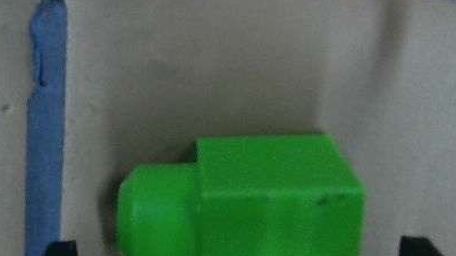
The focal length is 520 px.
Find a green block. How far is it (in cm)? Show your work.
Pixel: (241, 239)
Opposite edges: (118, 234), (360, 234)
Size in the image = 360 - 118 = 242 px
Physical size ~ 5.8 cm
Depth = focal length * physical size / size in the image = 520 * 5.8 / 242 = 12.5 cm
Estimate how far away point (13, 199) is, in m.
0.152
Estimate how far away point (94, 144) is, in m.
0.148
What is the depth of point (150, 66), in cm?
14.2
